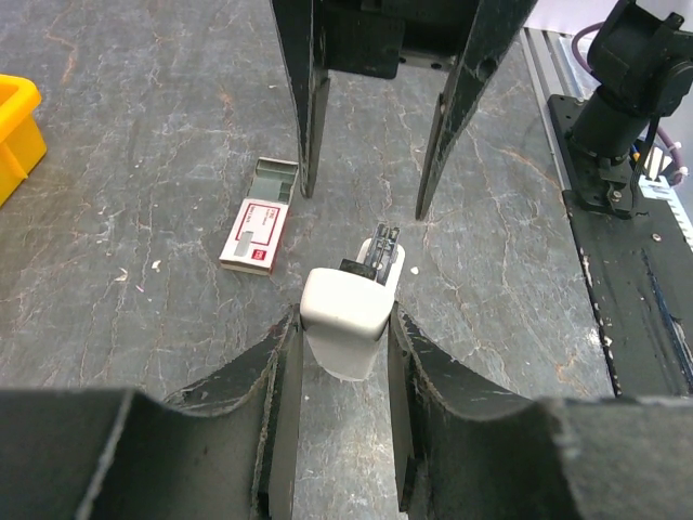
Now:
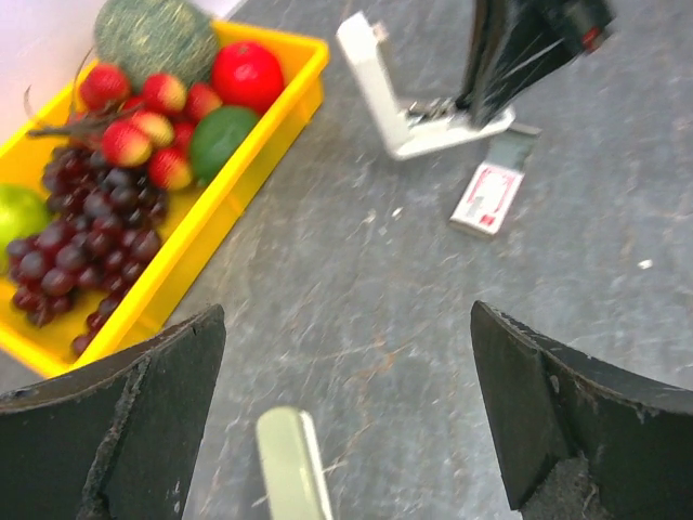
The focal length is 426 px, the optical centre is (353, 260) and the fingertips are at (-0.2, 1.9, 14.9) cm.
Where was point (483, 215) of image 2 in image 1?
[254, 250]
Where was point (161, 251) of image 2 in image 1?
out of view
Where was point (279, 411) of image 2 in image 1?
out of view
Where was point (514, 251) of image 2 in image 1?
[294, 283]
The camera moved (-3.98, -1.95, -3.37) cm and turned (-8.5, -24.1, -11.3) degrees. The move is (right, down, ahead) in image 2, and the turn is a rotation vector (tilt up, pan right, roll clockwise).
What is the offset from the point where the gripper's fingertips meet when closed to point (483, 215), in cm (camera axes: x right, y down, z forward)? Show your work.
Same point in image 1: (254, 250)
Lens distortion: small
With the camera's turn undone = (254, 250) rotated by (8.5, 24.1, 11.3) degrees = (445, 184)
Shift in x = 445 − 483 = -38 px
Pixels from centre = 445 − 353 = 92 px
Depth = (focal length × move right − pixels from centre × move ahead) ÷ shift = (426 × (-3.98) − 92 × (-3.37)) ÷ (-38) = (-1695.48 − (-310.04)) ÷ (-38) = -1385.44 ÷ (-38) = 36.5 cm
Right of the camera = (x − centre x) × depth ÷ focal length = (483 − 353) × 36.5 ÷ 426 = 11.1 cm
Down from the camera = (y − centre y) × depth ÷ focal length = (215 − 260) × 36.5 ÷ 426 = -3.9 cm
From the fingertips = (right, down, depth) − fingertips = (11.1, -3.9, 36.5) − (-0.2, 1.9, 14.9) = (11.3, -5.8, 21.6) cm
Between the fingers? no
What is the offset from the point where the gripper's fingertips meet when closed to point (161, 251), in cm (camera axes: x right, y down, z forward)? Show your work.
Same point in image 1: out of view, so can't triangulate
Depth ≈ 32.1 cm
Right of the camera = (x − centre x) × depth ÷ focal length = (161 − 353) × 32.1 ÷ 426 = -14.5 cm
Down from the camera = (y − centre y) × depth ÷ focal length = (251 − 260) × 32.1 ÷ 426 = -0.7 cm
From the fingertips = (right, down, depth) − fingertips = (-14.5, -0.7, 32.1) − (-0.2, 1.9, 14.9) = (-14.3, -2.6, 17.2) cm
Between the fingers? no
